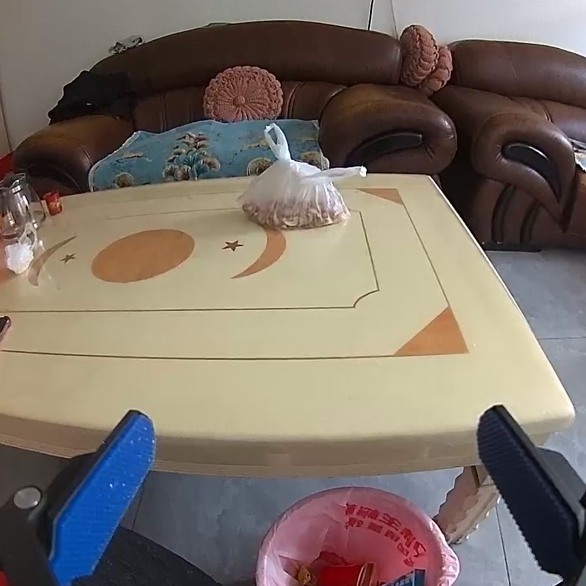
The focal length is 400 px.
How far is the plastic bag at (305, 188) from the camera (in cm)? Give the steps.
Real size ≈ 17.3 cm
Edge pixels: (263, 173), (345, 203)
Apparent size = √((345 - 263)² + (203 - 173)²) = 87 px
Distance from the camera = focal length × real size / apparent size = 400 × 17.3 / 87 = 79.5 cm
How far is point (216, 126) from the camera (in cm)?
154.1
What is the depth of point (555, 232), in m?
1.521
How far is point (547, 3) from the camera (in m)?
1.569
